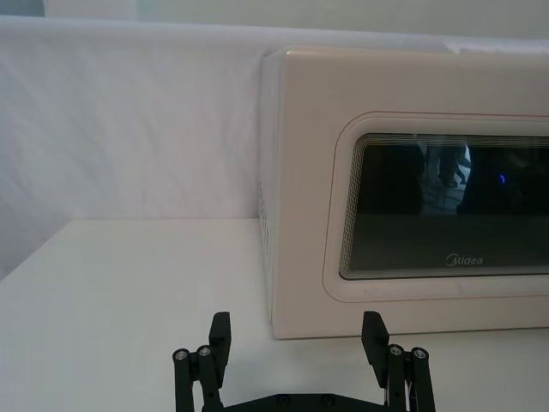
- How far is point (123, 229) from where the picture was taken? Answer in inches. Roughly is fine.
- 21 in.
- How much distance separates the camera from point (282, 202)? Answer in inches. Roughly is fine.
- 10 in.
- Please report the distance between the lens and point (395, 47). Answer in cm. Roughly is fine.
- 50 cm.
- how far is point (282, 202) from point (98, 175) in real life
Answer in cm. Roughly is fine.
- 40 cm.
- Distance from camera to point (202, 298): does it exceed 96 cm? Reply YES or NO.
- NO.
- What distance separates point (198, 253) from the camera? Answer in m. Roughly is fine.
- 0.48 m.
